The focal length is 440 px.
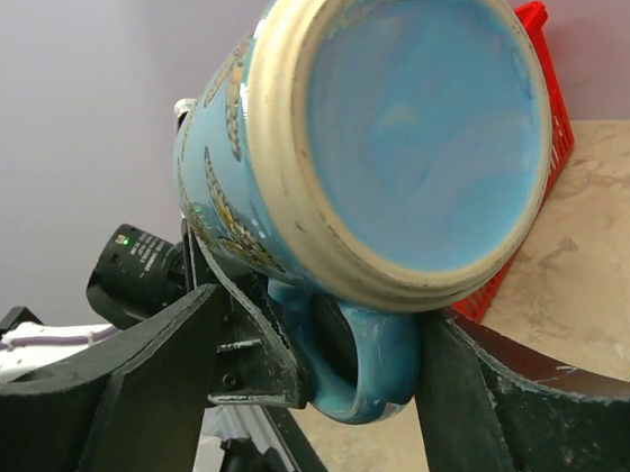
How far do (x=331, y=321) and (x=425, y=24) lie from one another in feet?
0.307

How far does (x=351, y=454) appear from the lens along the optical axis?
0.613m

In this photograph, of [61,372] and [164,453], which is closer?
[61,372]

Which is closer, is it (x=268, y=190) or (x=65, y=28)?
(x=268, y=190)

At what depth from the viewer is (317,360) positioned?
0.480 feet

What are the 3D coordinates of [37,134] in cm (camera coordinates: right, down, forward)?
(-41.5, -15.2, 65.3)

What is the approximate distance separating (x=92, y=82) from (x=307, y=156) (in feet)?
2.334

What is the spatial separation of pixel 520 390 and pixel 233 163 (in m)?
0.067

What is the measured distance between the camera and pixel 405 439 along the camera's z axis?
573 mm

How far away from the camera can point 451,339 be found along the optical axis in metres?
0.096

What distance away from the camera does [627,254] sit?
54.1 cm

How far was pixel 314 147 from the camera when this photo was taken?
0.277 ft

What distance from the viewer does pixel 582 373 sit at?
2.95 inches

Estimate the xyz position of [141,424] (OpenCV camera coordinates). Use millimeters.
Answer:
(-33, 36, 83)

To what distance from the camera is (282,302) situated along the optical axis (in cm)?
15.9

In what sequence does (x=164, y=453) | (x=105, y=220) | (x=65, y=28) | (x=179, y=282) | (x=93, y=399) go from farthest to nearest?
(x=105, y=220), (x=65, y=28), (x=179, y=282), (x=164, y=453), (x=93, y=399)

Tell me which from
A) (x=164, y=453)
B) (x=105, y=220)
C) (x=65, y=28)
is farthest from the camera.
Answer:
(x=105, y=220)

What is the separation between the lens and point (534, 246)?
2.109 ft

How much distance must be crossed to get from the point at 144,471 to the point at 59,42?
73.0 centimetres

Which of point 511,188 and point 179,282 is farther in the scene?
point 179,282

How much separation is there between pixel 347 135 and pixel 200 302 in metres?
0.067

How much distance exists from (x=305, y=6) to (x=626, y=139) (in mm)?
752

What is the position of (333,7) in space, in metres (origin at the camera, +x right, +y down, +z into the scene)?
(0.003, -0.042, 0.082)
